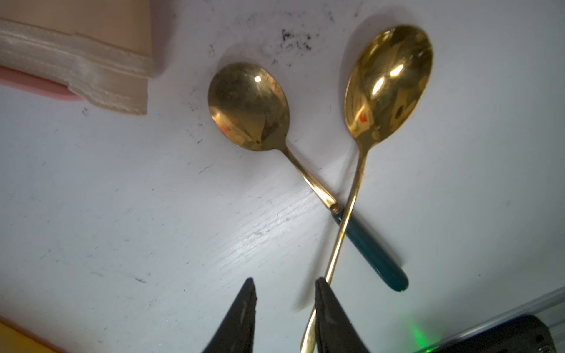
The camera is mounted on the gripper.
(1) left or right of the gripper, the all-gold spoon at (x=387, y=79)?
Solution: right
(2) In this wrist-cam shot, is the green handle at (x=377, y=256) on the left or the right side of the fingers?
Solution: right
(3) Quick one: in the hand's frame, is the all-gold spoon at (x=387, y=79) up or down from the tool line, and how far?
Solution: 84 millimetres up
(4) From the tips of the fingers, how far forward along the approach axis is the green handle at (x=377, y=256)?
Solution: 38 millimetres
